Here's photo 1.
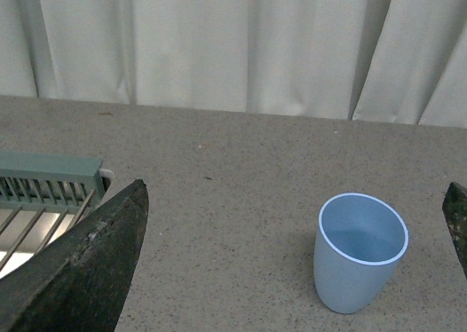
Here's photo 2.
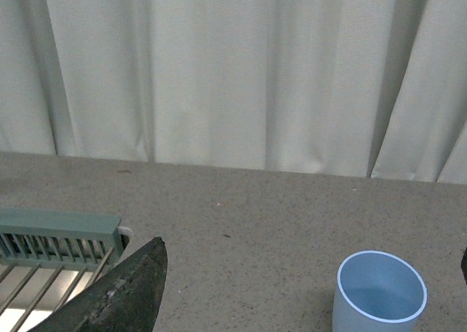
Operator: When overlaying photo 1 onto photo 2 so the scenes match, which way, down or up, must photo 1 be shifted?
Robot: down
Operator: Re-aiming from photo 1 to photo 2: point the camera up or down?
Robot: up
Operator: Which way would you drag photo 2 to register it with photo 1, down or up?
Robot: up
